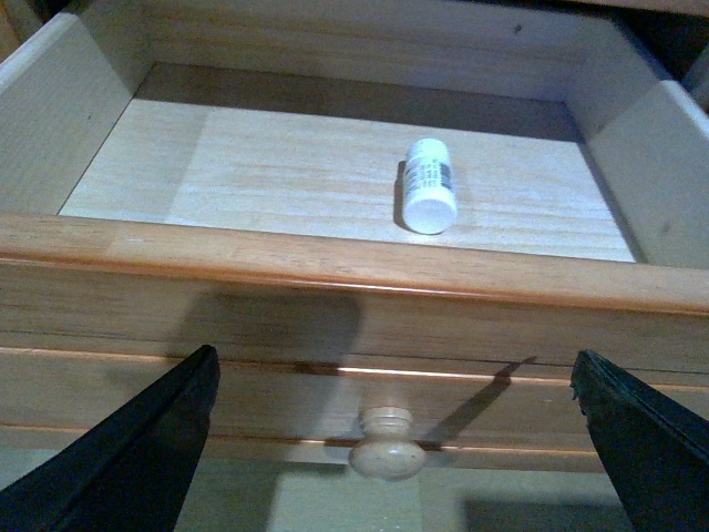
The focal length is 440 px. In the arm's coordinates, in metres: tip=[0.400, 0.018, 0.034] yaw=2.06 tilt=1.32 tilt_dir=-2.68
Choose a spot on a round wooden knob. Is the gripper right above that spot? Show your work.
Round wooden knob: at (388, 441)
Going straight down, the gripper lands at: (362, 460)
Gap right in the image ≈ 0.008 m
Gap up in the image ≈ 0.005 m
Image right, in the arm's axes = (cos(yaw), sin(yaw)) = (cos(2.06), sin(2.06)) = (-0.470, 0.883)
Image up, in the arm's axes = (-sin(yaw), cos(yaw)) = (-0.883, -0.470)
Move = gap right × image right + gap up × image up = 0.008 × (-0.470, 0.883) + 0.005 × (-0.883, -0.470) = (-0.008, 0.005) m
Goal = tip + move = (0.400, 0.018) + (-0.008, 0.005) = (0.392, 0.023) m
Length of the move = √((-0.008)² + 0.005²) = 0.009 m
Lined up (within 0.02 m)? 0.009 < 0.02, so yes
